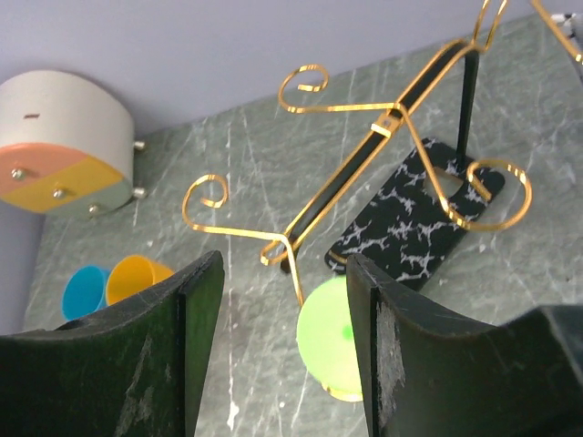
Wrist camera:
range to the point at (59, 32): 57.1cm
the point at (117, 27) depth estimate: 57.2cm
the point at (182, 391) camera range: 9.7cm
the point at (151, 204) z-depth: 74.6cm
